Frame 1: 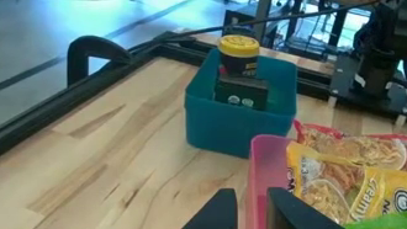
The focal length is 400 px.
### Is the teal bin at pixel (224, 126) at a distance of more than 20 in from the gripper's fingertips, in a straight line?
Nope.

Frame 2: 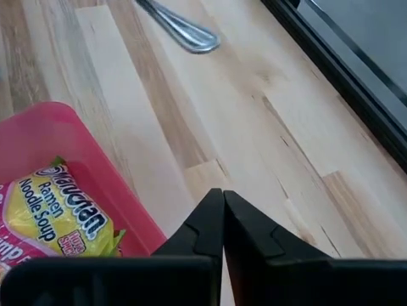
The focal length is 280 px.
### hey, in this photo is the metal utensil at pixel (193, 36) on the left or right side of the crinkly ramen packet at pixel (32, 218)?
Right.

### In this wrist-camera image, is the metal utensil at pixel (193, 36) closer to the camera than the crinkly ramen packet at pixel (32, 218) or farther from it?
Farther.

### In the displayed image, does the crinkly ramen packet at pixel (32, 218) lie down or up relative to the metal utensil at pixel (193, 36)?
Down.

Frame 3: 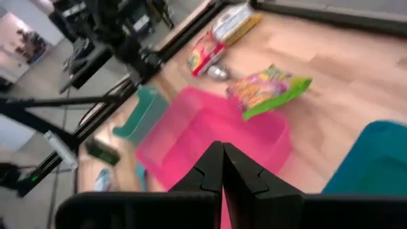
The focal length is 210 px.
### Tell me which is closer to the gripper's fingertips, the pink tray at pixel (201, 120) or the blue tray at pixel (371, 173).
The blue tray.

